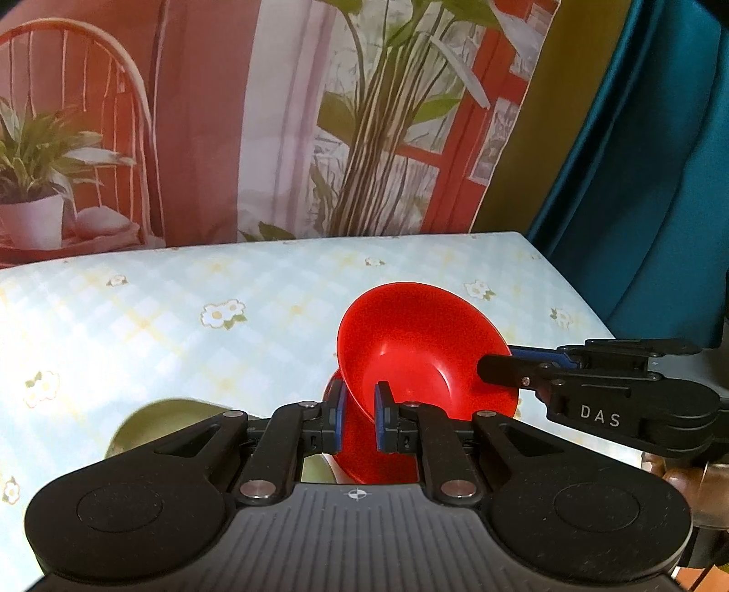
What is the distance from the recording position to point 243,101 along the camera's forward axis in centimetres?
34.0

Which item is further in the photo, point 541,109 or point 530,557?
point 541,109

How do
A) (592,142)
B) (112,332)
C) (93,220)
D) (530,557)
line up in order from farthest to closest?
(592,142)
(93,220)
(112,332)
(530,557)

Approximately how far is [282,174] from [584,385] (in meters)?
0.424

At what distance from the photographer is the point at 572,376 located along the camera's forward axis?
140 mm

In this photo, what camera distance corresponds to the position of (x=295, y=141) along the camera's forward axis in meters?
0.401

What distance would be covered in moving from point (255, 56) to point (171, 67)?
10.0 centimetres

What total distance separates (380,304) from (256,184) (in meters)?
0.313

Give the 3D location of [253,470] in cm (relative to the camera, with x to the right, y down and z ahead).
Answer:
(-2.2, 3.5, 6.5)

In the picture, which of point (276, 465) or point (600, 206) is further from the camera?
point (600, 206)

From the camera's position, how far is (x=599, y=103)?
0.474 meters

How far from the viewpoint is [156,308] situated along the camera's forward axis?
0.306 metres

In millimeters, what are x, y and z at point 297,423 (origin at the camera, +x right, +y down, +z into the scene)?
(-17, 33, 90)

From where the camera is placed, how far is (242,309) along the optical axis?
0.332 meters

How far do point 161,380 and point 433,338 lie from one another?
22.7 centimetres

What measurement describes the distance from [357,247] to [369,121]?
17.3cm

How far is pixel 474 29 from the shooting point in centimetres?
32.2

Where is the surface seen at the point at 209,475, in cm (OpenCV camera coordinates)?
(-3.2, 3.6, 6.2)

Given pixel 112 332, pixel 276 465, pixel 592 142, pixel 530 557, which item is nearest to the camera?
pixel 530 557

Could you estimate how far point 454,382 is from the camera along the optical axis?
225 mm

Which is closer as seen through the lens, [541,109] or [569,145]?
[541,109]

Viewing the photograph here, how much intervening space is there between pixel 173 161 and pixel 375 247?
0.980 feet

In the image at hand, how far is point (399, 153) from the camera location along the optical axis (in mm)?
447
